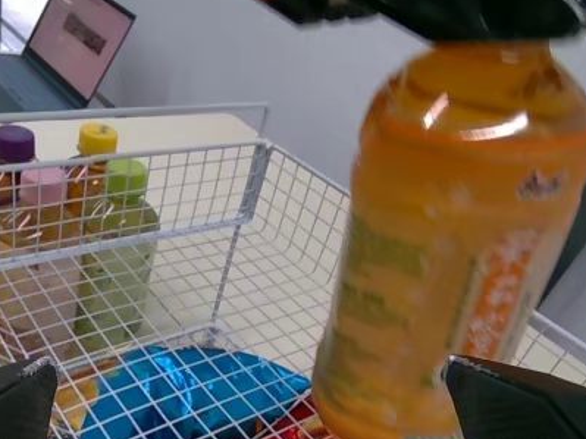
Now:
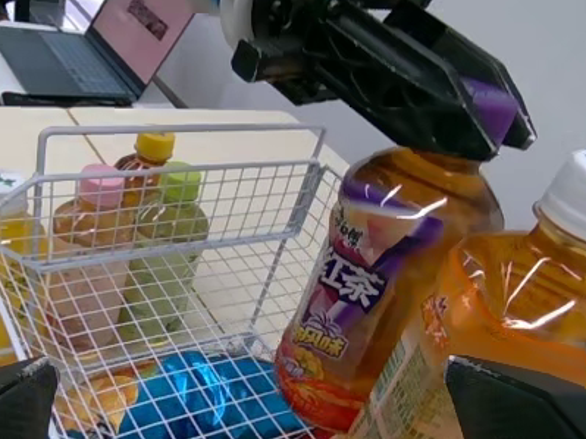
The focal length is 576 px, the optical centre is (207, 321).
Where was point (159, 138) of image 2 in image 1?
[101, 136]
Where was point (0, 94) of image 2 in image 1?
out of view
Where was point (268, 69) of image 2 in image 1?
moved
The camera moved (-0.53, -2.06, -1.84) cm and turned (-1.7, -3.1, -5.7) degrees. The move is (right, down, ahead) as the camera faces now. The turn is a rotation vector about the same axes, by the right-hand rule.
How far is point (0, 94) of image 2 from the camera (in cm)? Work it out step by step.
Match in image 1: out of view, so can't triangulate
Depth by eye ~ 106.7 cm
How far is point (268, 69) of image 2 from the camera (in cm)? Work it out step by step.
Match in image 1: it moved, so can't triangulate
Depth by eye ~ 21.4 cm
